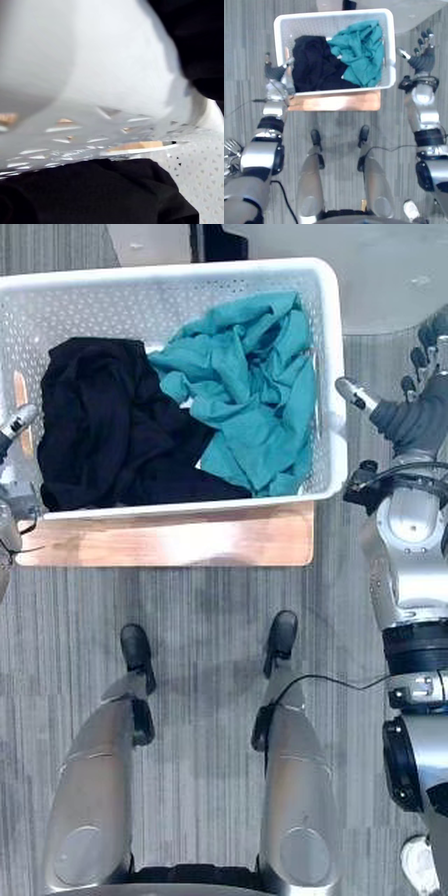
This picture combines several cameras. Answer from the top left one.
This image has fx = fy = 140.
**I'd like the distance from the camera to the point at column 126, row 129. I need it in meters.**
The camera is 0.081 meters from the point at column 126, row 129.

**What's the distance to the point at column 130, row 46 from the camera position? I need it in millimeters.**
It's about 47 millimeters away.

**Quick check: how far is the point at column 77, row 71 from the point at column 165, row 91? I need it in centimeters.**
About 3.8 centimeters apart.

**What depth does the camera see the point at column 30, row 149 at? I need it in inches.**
I'd say 3.0 inches.

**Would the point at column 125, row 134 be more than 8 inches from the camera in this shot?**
No.

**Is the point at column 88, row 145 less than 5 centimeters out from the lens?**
No.

